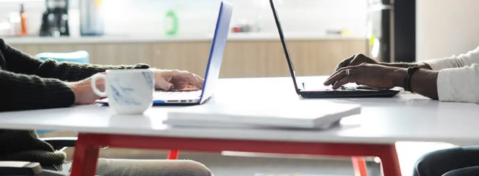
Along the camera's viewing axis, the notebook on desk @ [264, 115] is 1.5 meters out.
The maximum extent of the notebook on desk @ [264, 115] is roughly 0.3 meters.
